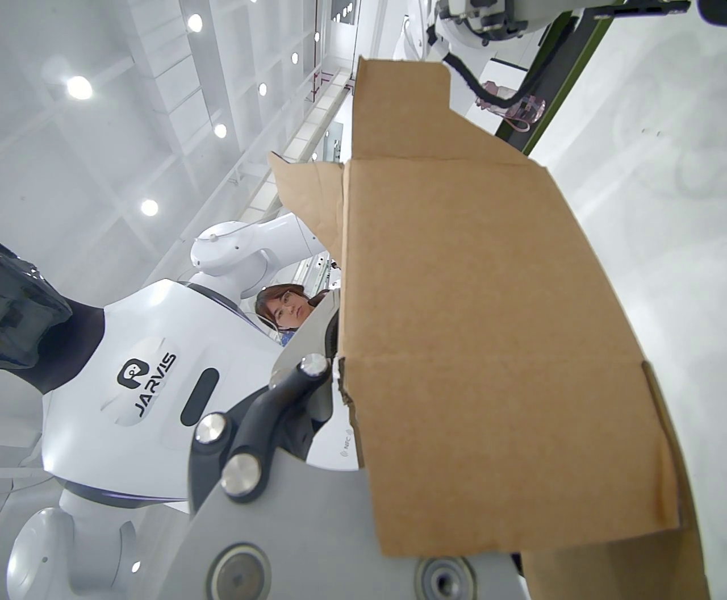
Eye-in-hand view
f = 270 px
carton position in the image - column 482, row 341
Euclidean distance the surface at column 572, row 323 to the surface at column 213, row 71 - 568.4 cm
